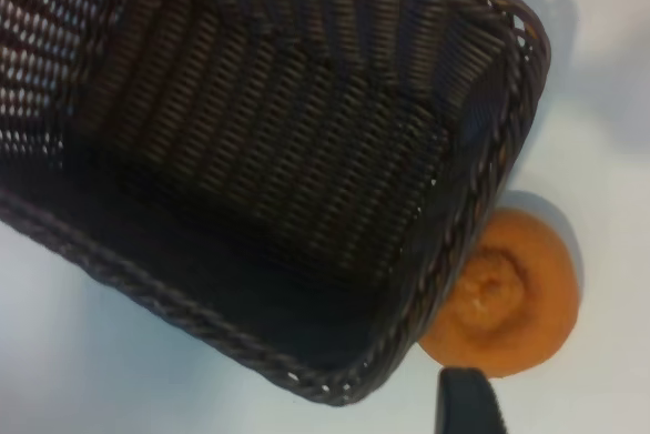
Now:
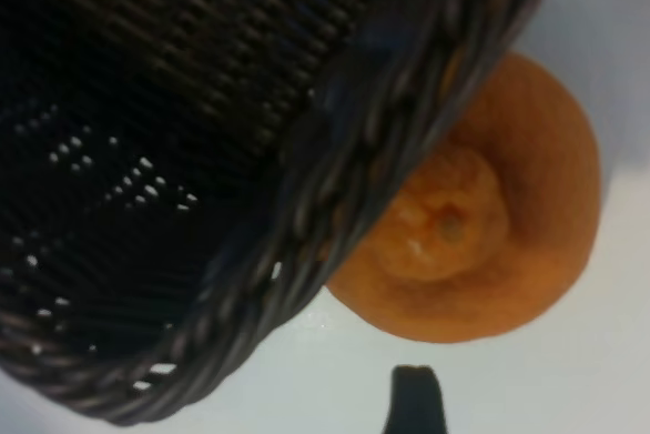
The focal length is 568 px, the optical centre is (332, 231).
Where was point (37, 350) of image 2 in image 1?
[297, 371]
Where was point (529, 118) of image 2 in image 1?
[521, 234]
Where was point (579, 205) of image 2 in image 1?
[561, 275]
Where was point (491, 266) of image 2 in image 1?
[521, 314]
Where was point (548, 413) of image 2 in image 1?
[588, 422]
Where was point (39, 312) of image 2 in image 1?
[292, 358]
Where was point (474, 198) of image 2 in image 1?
[501, 275]
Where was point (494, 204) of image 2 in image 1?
[513, 278]
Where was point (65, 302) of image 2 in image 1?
[300, 356]
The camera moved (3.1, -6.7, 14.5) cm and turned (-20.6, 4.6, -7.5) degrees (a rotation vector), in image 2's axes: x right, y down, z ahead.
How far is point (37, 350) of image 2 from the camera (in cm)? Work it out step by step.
Same point in image 1: (297, 371)
Lens distortion: small
Without the rotation = (297, 371) rotated by (20.6, -4.6, 7.5) degrees = (247, 156)
Shift in x = 247 - 37 = 210 px
Pixels from centre = 247 - 332 = -85 px
Depth = (focal length * move right - pixels from centre * move ahead) / shift = (568 * 3.1 - (-85) * 14.5) / 210 = (1760.8 - (-1232.5)) / 210 = 2993.3 / 210 = 14.3 cm
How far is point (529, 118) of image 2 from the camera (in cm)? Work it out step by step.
Same point in image 1: (521, 234)
Lens distortion: small
Without the rotation = (521, 234) rotated by (20.6, -4.6, 7.5) degrees = (492, 47)
Shift in y = 47 - 118 = -71 px
Pixels from centre = 47 - 231 = -184 px
Depth = (focal length * move down - pixels from centre * move ahead) / shift = (568 * (-6.7) - (-184) * 14.5) / (-71) = (-3805.6 - (-2668)) / (-71) = -1137.6 / (-71) = 16.0 cm
